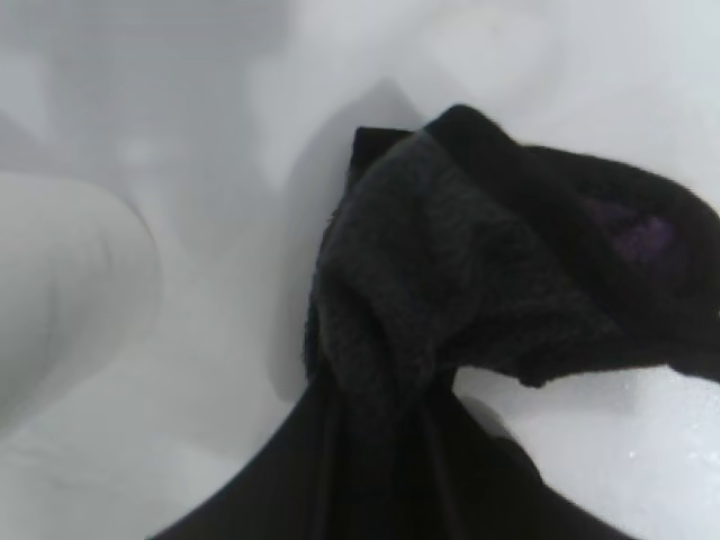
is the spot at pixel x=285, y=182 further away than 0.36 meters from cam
No
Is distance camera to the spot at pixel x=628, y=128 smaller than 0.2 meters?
Yes
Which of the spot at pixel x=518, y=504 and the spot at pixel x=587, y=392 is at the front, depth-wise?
The spot at pixel x=518, y=504
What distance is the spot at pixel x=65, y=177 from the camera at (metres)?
0.157 meters
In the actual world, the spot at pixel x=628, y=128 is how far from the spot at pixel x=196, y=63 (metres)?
0.107 meters
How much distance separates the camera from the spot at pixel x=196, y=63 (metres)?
0.149 meters
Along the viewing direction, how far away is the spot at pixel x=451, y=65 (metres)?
0.139 meters
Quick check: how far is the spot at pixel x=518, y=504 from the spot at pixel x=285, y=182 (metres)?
0.099 meters
